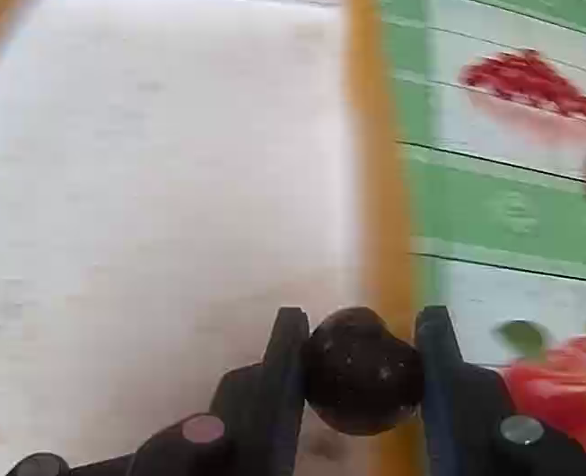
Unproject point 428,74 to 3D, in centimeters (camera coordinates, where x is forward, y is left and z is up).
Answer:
(27.9, -7.2, 8.7)

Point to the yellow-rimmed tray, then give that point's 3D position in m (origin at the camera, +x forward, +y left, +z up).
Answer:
[368,65], at (0.223, -0.031, 0.072)

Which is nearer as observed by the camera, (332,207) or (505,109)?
(332,207)

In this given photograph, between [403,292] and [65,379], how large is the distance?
117 millimetres

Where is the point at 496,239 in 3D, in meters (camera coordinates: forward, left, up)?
(0.230, -0.089, -0.002)

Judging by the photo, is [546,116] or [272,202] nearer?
[272,202]

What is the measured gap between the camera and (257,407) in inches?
3.43

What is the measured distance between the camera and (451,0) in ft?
1.057

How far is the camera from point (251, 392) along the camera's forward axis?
0.092 m

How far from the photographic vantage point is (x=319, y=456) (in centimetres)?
17.1

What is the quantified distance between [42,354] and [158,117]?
116mm

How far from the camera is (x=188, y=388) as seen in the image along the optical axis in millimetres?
180

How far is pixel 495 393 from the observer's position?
0.087 meters

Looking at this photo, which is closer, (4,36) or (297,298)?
(297,298)

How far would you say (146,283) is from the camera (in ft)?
0.652

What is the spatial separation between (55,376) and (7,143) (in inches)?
4.24

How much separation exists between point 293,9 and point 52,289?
0.650ft

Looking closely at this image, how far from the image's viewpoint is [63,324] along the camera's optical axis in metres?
0.186

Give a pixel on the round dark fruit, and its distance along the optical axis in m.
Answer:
(362, 369), 0.109 m
